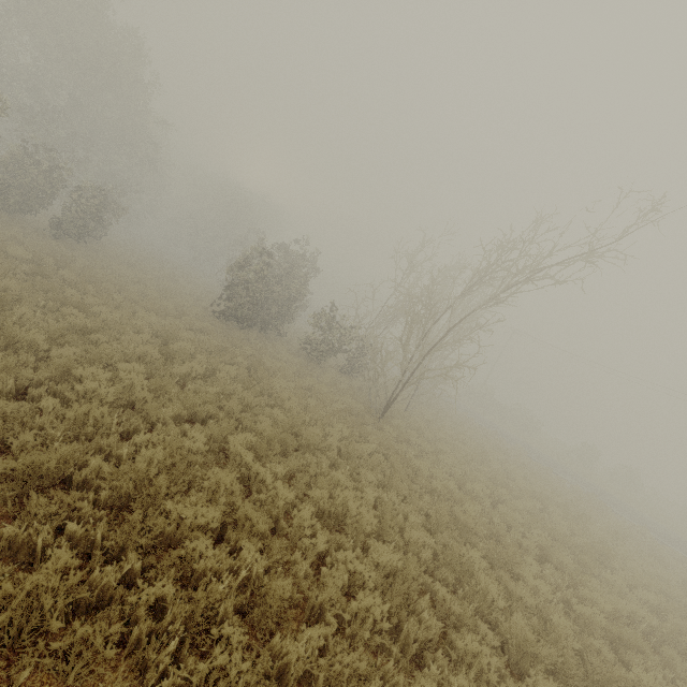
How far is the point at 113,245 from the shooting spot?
2945 centimetres

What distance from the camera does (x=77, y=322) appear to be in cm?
911

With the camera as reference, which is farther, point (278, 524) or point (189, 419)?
point (189, 419)

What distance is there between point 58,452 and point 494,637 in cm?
725

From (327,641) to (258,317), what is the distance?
18.7m

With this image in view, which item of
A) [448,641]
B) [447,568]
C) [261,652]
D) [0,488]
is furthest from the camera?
[447,568]

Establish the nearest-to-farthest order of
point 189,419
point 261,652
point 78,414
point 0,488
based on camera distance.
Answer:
point 261,652 < point 0,488 < point 78,414 < point 189,419

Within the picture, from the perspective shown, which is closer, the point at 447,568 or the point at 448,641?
the point at 448,641

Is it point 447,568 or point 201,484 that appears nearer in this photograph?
point 201,484

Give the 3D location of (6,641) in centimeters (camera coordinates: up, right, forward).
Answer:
(-255, -288, 294)

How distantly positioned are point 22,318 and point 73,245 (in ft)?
49.9

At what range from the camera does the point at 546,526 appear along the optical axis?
11.4 metres

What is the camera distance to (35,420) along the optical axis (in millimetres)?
5289

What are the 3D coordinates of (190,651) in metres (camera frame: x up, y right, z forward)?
(-3.17, -1.58, 3.54)

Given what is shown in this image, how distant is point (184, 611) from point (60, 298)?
34.9 ft

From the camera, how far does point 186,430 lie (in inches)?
289

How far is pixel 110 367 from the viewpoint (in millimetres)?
8406

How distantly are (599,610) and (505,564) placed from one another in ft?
7.54

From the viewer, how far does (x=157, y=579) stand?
12.8 feet

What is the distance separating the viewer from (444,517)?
8.09 meters

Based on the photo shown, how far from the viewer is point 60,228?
807 inches

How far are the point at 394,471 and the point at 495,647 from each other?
405cm
